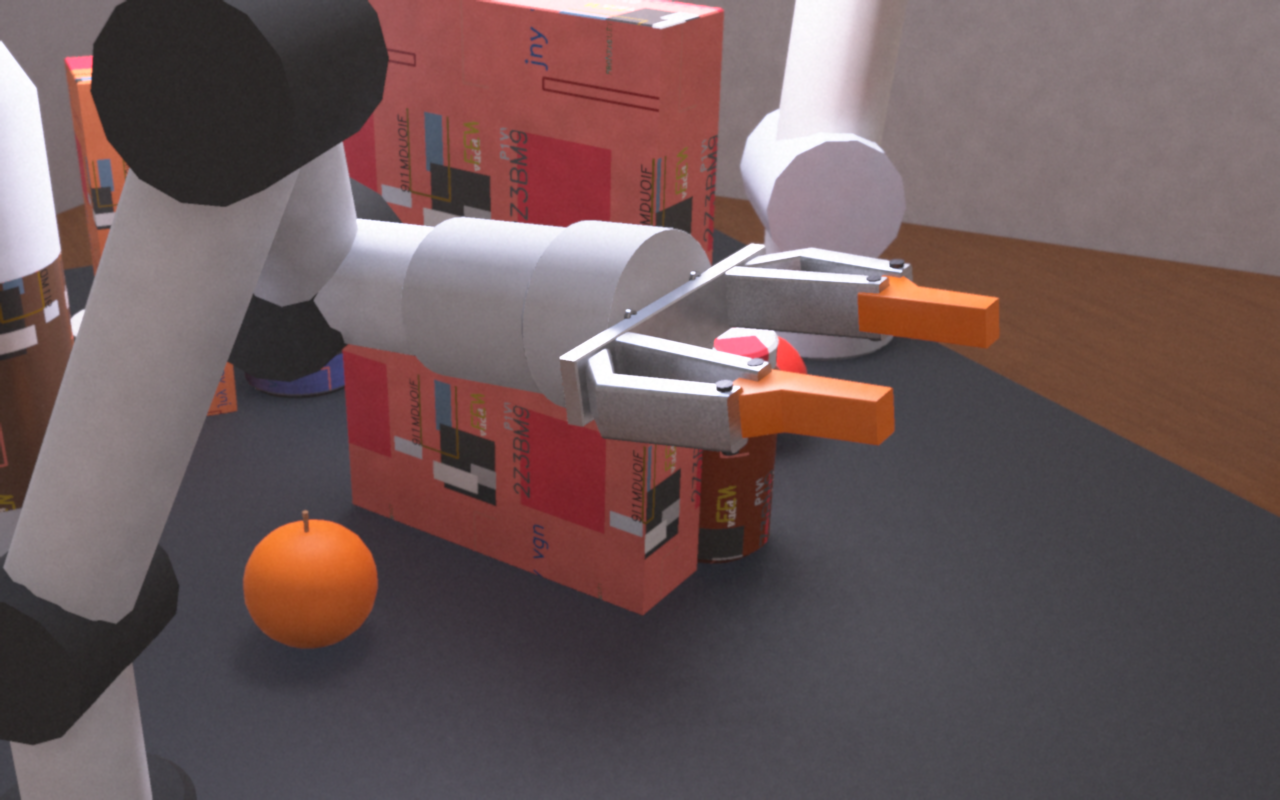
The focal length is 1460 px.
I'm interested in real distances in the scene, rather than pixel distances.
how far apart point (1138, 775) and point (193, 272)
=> ~0.438 metres
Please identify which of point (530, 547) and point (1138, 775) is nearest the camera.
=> point (1138, 775)
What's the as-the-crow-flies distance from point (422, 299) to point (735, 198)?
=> ~3.980 metres
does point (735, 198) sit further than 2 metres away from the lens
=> Yes.
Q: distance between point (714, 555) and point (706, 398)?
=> Around 0.393 metres, point to point.
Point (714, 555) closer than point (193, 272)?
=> No.
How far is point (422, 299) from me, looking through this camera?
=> About 0.453 metres.
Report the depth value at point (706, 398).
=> Roughly 0.364 metres.
